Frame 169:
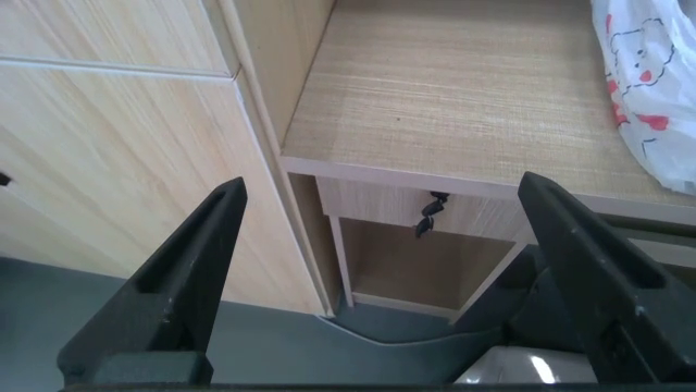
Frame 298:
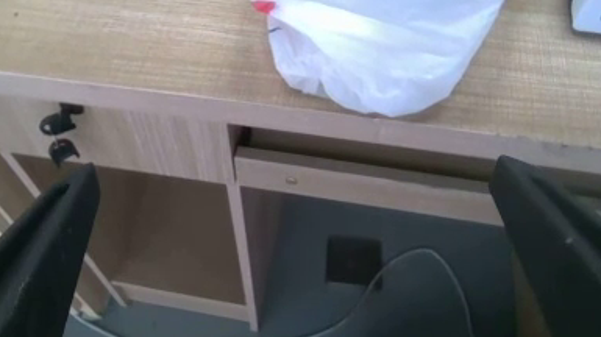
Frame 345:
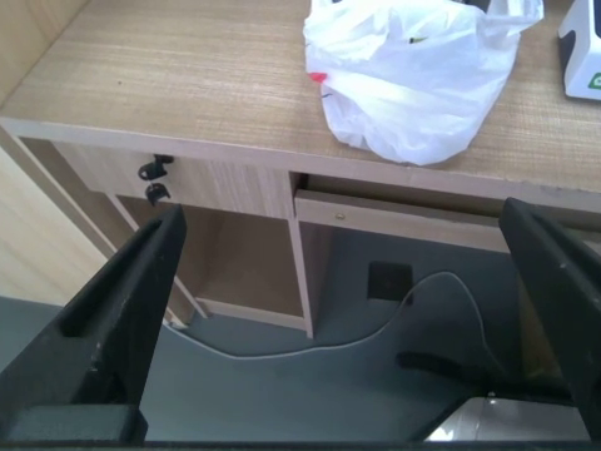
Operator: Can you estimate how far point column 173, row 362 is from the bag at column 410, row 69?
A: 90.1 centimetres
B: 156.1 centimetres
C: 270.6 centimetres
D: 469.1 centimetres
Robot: A
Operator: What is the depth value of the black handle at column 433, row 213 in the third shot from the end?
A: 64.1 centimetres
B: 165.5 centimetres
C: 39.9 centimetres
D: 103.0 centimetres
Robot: C
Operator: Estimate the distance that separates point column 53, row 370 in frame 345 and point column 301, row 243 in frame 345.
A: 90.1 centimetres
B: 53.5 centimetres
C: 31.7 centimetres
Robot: B
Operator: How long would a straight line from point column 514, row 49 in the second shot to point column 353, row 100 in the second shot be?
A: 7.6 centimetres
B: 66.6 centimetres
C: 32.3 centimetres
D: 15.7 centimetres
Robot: D
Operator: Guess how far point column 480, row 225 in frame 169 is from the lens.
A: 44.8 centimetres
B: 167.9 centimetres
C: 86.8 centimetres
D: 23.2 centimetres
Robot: A
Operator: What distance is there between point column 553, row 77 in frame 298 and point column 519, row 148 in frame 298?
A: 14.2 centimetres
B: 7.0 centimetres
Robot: B
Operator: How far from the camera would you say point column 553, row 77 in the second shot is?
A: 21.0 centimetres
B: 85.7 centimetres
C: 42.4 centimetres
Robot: C
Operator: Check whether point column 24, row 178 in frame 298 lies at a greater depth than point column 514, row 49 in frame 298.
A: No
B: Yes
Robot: B
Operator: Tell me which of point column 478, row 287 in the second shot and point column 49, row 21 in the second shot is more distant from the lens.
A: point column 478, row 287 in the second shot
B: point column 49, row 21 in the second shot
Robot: A
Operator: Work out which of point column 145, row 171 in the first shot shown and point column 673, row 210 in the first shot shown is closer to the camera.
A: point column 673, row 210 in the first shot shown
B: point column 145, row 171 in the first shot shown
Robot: A
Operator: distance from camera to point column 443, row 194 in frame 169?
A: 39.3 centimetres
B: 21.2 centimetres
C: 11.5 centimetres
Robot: A
